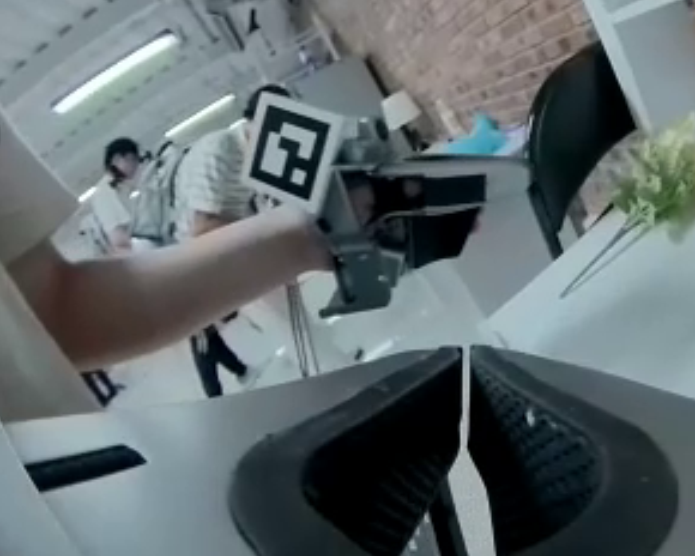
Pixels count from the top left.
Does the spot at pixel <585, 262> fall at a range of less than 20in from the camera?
Yep
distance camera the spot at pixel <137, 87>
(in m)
The camera is 3.543m from the spot at pixel <137, 87>.
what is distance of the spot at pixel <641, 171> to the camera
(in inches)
It's 12.4in away.
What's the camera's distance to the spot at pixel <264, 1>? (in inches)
About 109.5in.
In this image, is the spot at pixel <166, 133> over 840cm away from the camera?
Nope
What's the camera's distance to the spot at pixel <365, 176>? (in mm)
About 227mm.
